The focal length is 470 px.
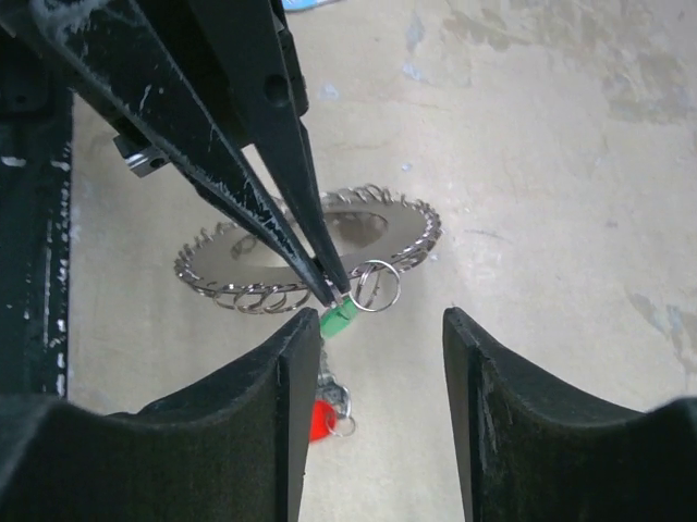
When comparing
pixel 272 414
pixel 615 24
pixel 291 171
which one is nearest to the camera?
pixel 272 414

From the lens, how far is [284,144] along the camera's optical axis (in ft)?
0.508

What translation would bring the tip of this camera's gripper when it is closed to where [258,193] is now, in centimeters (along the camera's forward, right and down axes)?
(0.8, -4.0, -4.0)

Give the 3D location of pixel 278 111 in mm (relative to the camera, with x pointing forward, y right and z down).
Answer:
(149, -21, -46)

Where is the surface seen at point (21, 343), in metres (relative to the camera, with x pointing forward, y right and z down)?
(0.287, -0.189, 0.048)

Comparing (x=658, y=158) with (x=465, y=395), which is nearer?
(x=465, y=395)

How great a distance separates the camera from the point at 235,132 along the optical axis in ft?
0.498

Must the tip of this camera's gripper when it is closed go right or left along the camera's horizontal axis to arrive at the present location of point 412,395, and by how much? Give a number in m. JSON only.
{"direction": "right", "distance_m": 0.029}

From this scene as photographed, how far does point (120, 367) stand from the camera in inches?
11.32

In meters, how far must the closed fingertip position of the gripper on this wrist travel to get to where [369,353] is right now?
0.151

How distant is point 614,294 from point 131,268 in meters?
0.321

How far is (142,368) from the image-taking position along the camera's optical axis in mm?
288

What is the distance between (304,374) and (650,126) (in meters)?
0.380

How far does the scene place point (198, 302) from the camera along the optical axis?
11.93 inches

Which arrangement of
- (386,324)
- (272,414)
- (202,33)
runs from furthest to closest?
1. (386,324)
2. (202,33)
3. (272,414)

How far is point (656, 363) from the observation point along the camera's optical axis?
29.7 cm

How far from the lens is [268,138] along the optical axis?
0.500ft

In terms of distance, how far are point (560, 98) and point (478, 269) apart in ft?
0.549

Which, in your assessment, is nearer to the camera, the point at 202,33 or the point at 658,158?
the point at 202,33

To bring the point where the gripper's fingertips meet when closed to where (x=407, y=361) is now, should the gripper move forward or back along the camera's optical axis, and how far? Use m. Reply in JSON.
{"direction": "forward", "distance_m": 0.144}

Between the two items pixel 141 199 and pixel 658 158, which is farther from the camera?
pixel 658 158

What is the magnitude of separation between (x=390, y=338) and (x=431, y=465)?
7.9cm

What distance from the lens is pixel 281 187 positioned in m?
0.161

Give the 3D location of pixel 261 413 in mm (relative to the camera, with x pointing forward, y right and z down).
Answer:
(79, -14, 25)

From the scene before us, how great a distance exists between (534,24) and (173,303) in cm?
36.4

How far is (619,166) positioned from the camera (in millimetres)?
348

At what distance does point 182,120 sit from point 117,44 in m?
0.024
